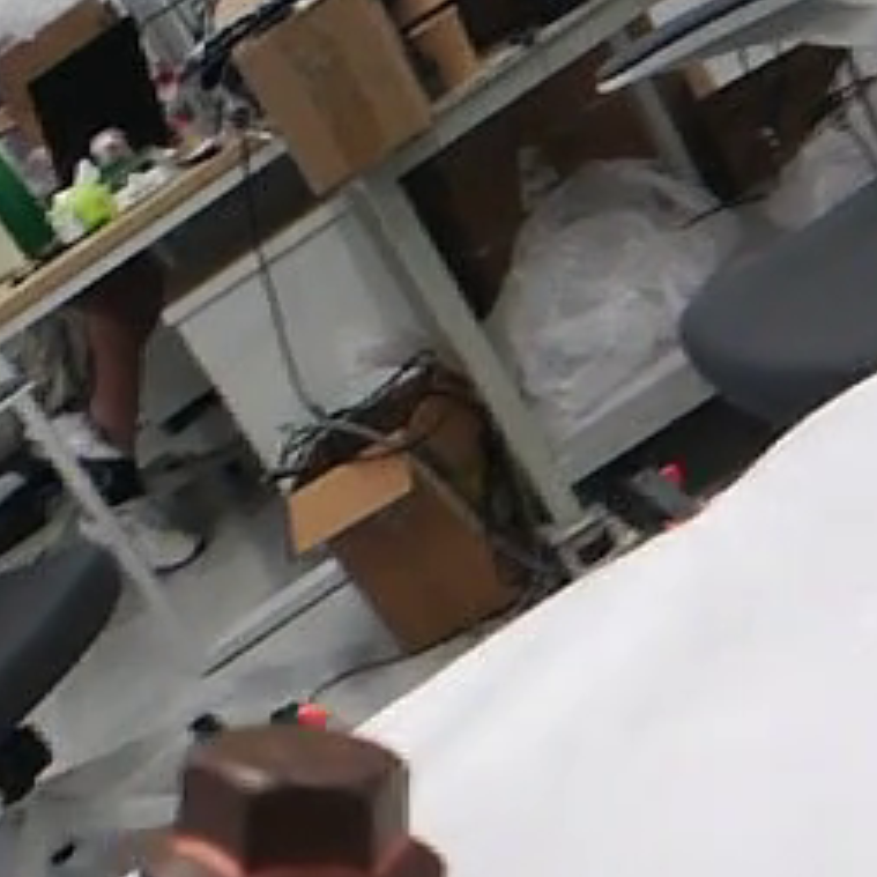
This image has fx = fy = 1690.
The cardboard box seen at <334, 88> measures 173 millimeters across.
The bolt seen at <289, 833> lies at roughly 101 millimeters from the camera.
